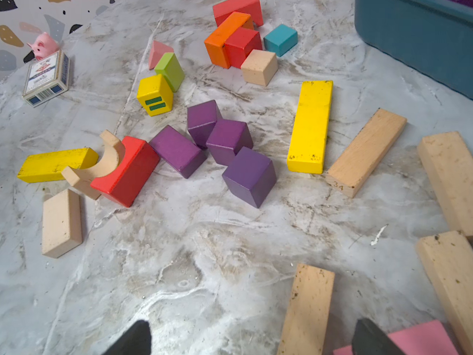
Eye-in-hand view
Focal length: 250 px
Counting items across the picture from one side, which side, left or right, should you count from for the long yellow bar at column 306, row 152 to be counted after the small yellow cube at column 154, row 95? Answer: Left.
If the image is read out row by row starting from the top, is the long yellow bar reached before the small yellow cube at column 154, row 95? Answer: No.
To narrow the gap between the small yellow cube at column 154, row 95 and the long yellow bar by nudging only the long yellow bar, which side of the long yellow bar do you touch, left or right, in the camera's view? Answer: Right.
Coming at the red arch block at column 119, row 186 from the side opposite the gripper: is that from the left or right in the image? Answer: Left.
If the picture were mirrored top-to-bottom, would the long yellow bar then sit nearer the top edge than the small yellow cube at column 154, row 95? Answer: Yes.
